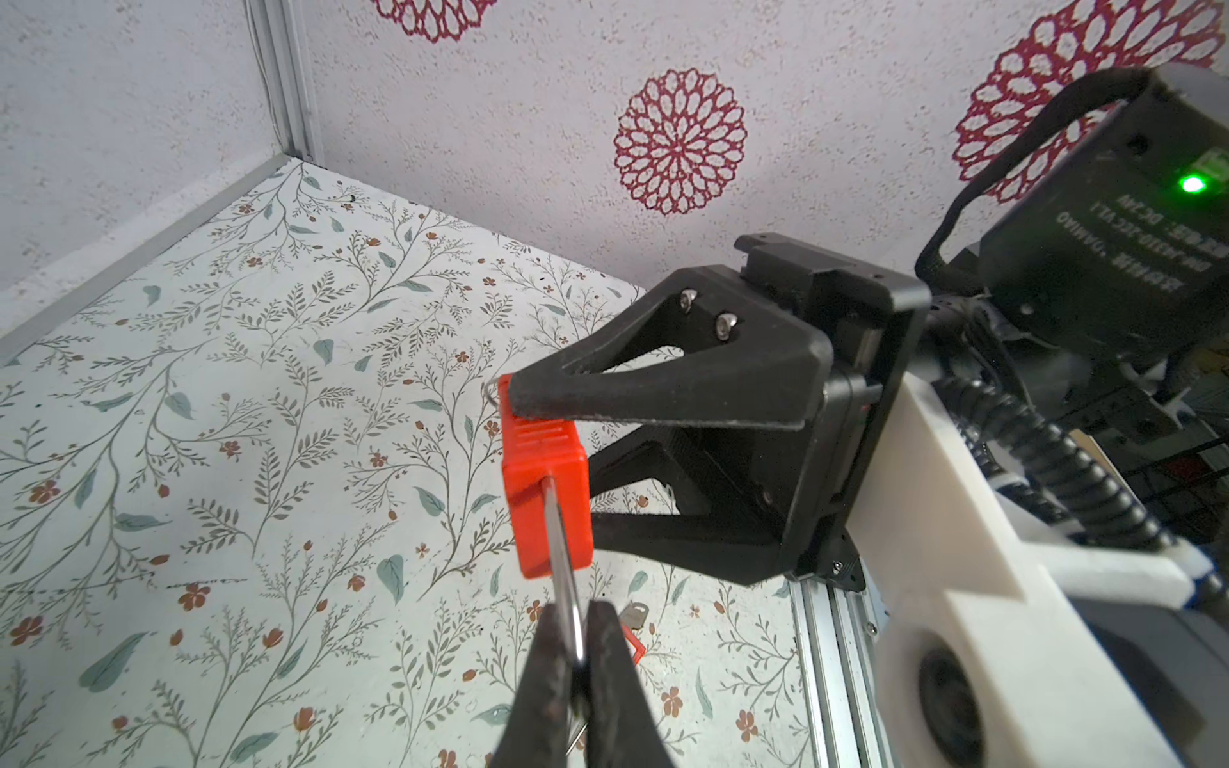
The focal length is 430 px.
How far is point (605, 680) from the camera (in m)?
0.07
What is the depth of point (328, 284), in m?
0.48
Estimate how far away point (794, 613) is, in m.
0.41
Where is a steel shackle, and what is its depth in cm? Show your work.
Position in the image: (559, 532)
Endpoints: (546, 476), (580, 671)
Span in pixels = sqrt((580 - 546)^2 + (671 - 476)^2) = 198 px
Physical span ≈ 4.1 cm
Distance from the camera = focal length * physical span / span in pixels = 430 * 4.1 / 198 = 8.9 cm
